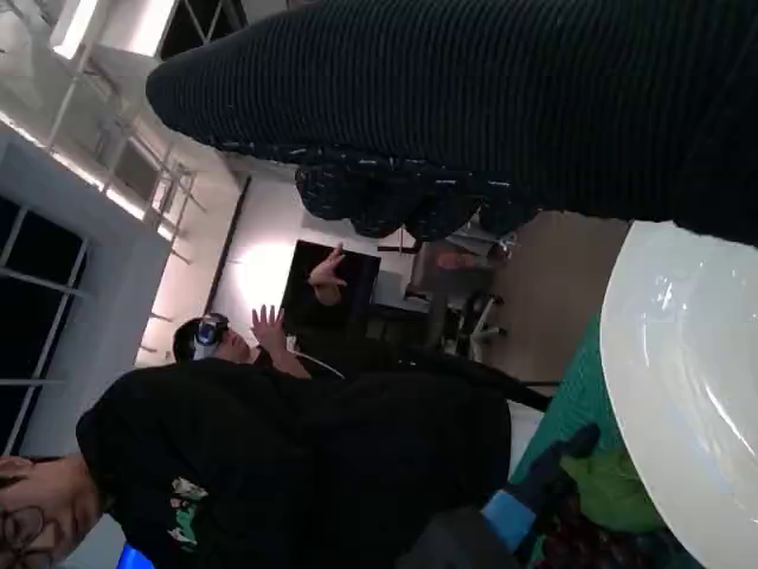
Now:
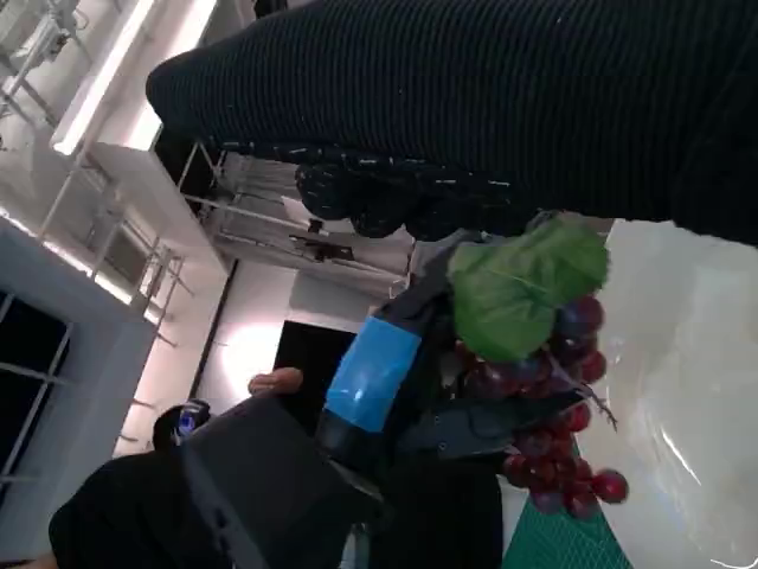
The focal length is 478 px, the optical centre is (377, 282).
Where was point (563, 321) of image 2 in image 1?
moved
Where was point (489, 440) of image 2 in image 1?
moved
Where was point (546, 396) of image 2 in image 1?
moved
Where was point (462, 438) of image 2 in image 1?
moved
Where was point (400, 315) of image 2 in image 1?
moved
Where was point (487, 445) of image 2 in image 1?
moved
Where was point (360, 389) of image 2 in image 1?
moved
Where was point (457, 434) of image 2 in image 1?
moved
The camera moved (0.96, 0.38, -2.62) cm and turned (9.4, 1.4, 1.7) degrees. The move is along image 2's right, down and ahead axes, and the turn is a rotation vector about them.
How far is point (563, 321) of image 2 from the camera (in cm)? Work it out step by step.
Same point in image 1: it moved, so can't triangulate
Estimated depth ≈ 16.4 cm
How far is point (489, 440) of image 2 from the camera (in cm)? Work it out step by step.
Same point in image 1: it moved, so can't triangulate
Estimated depth ≈ 18.4 cm
